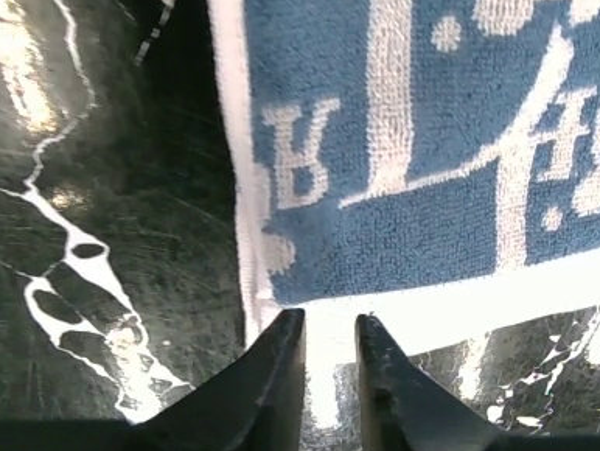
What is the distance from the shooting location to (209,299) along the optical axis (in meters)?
0.168

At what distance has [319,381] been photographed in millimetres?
197

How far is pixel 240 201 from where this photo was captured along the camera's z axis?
148 millimetres

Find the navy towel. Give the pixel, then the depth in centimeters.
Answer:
(538,108), 14.5 centimeters

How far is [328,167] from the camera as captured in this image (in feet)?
0.457

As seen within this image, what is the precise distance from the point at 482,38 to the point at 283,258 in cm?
6.9

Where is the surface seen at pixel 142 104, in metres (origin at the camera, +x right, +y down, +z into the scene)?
(-0.034, -0.026, 0.134)

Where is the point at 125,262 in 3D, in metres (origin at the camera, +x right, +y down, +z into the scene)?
(-0.044, 0.009, 0.155)

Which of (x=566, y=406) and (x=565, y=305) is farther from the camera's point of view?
(x=566, y=406)

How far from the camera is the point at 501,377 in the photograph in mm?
217

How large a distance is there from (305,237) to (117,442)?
0.382 ft

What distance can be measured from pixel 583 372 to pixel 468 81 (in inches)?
5.85

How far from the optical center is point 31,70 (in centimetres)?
12.5

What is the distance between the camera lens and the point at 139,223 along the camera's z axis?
0.491 feet

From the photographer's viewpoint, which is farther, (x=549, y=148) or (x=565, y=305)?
(x=565, y=305)

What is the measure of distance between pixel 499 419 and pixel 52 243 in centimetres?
17.8

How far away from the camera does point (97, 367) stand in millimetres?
172

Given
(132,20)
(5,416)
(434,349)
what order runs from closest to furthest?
(132,20)
(5,416)
(434,349)
